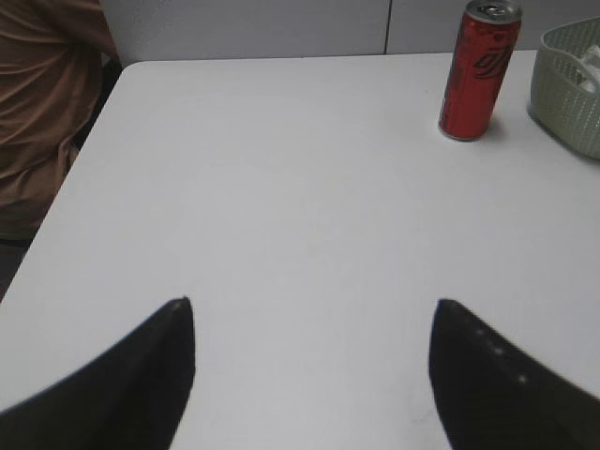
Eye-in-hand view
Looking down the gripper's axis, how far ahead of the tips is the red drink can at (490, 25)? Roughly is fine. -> About 14 inches along the axis.
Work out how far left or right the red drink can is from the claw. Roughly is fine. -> I'd say 7 inches to the right.
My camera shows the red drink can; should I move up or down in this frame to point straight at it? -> The answer is up.
